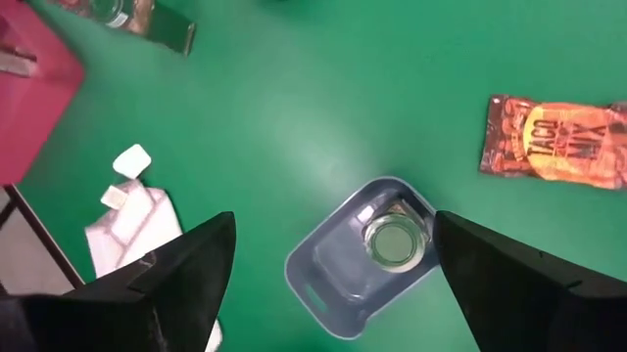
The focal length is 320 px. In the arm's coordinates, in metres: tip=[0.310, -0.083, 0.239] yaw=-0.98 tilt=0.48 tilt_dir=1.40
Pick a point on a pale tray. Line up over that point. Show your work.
Pale tray: at (328, 279)
Where the gripper would land: (398, 188)
Error right in the image: about -0.077 m
Error up in the image: about -0.108 m
Image right, in the arm's axes = (cos(yaw), sin(yaw)) = (cos(-0.98), sin(-0.98)) = (0.557, -0.830)
Image up, in the arm's axes = (-sin(yaw), cos(yaw)) = (0.830, 0.557)
Move = error right * image right + error up * image up = -0.077 * (0.557, -0.830) + (-0.108) * (0.830, 0.557) = (-0.133, 0.004) m
Target = tip + move = (0.310, -0.083) + (-0.133, 0.004) = (0.177, -0.079) m
Length of the move = sqrt((-0.133)^2 + 0.004^2) = 0.133 m
Lined up already (within 0.02 m)? 0.133 >= 0.02, so no
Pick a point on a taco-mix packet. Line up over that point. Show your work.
Taco-mix packet: at (556, 140)
Where the gripper would land: (398, 188)
Error right in the image: about 0.135 m
Error up in the image: about 0.044 m
Image right, in the arm's axes = (cos(yaw), sin(yaw)) = (cos(-0.98), sin(-0.98)) = (0.557, -0.830)
Image up, in the arm's axes = (-sin(yaw), cos(yaw)) = (0.830, 0.557)
Move = error right * image right + error up * image up = 0.135 * (0.557, -0.830) + 0.044 * (0.830, 0.557) = (0.112, -0.088) m
Target = tip + move = (0.310, -0.083) + (0.112, -0.088) = (0.422, -0.171) m
Length of the move = sqrt(0.112^2 + (-0.088)^2) = 0.142 m
Lined up already (within 0.02 m)? 0.142 >= 0.02, so no
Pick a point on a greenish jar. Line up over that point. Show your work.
Greenish jar: at (394, 242)
Where the gripper would land: (398, 188)
Error right in the image: about 0.004 m
Error up in the image: about -0.037 m
Image right, in the arm's axes = (cos(yaw), sin(yaw)) = (cos(-0.98), sin(-0.98)) = (0.557, -0.830)
Image up, in the arm's axes = (-sin(yaw), cos(yaw)) = (0.830, 0.557)
Move = error right * image right + error up * image up = 0.004 * (0.557, -0.830) + (-0.037) * (0.830, 0.557) = (-0.028, -0.024) m
Target = tip + move = (0.310, -0.083) + (-0.028, -0.024) = (0.282, -0.107) m
Length of the move = sqrt((-0.028)^2 + (-0.024)^2) = 0.037 m
Lined up already (within 0.02 m)? 0.037 >= 0.02, so no
